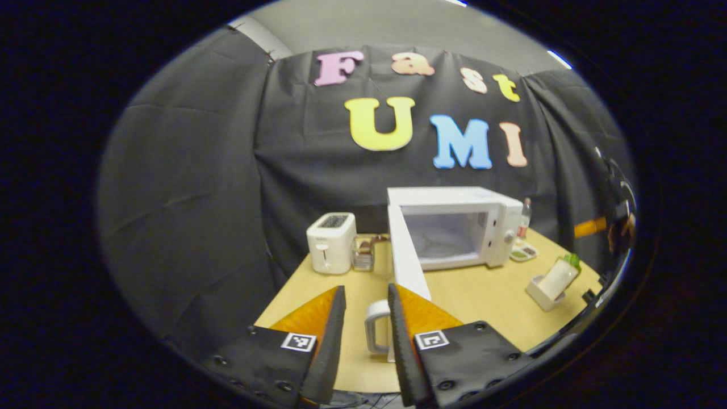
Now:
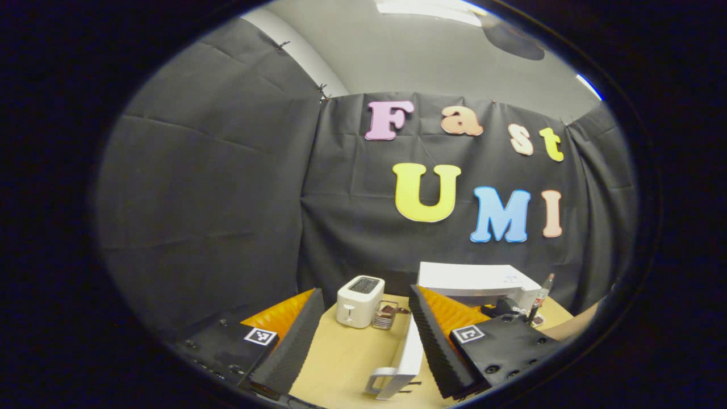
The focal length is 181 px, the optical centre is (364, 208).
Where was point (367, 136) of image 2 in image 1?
[316, 83]
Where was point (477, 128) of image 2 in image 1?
[428, 69]
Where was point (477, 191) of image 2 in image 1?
[433, 119]
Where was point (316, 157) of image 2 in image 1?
[266, 110]
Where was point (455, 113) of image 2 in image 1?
[405, 58]
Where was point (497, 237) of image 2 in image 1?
[462, 163]
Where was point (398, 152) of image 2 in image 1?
[349, 93]
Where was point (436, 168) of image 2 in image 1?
[389, 100]
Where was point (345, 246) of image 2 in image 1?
[307, 190]
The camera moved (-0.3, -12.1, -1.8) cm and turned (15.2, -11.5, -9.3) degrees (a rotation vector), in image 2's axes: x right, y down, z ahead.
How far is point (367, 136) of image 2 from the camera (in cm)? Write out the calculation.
In image 1: (316, 83)
Lens distortion: too large to triangulate
Estimated depth ≈ 99.7 cm
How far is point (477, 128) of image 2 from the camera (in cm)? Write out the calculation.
In image 1: (428, 69)
Lens distortion: too large to triangulate
Estimated depth ≈ 83.9 cm
